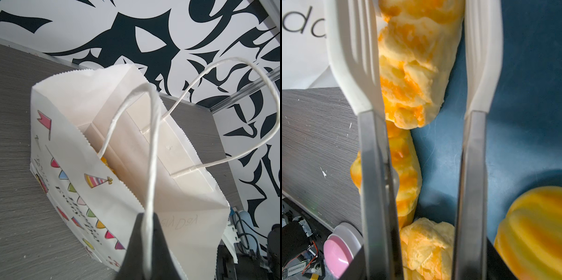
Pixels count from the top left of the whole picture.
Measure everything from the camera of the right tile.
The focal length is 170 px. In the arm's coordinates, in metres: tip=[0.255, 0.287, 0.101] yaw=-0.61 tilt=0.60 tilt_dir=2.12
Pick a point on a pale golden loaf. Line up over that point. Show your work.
Pale golden loaf: at (417, 51)
Where the gripper would land: (472, 167)
Offset right in the image ≈ -0.028 m
Offset up in the image ≈ 0.091 m
Image right, in the arm's axes = (cos(yaw), sin(yaw)) = (cos(-0.61), sin(-0.61)) = (0.820, -0.573)
Image up, in the arm's axes = (-sin(yaw), cos(yaw)) = (0.573, 0.820)
Move = offset right · image right + offset up · image up = -0.028 · (0.820, -0.573) + 0.091 · (0.573, 0.820) = (0.029, 0.091) m
New position = tip + move = (0.255, 0.287) + (0.029, 0.091) = (0.284, 0.378) m
Distance to move = √(0.029² + 0.091²) = 0.096 m
Lined up already (within 0.02 m)? 0.096 ≥ 0.02, so no
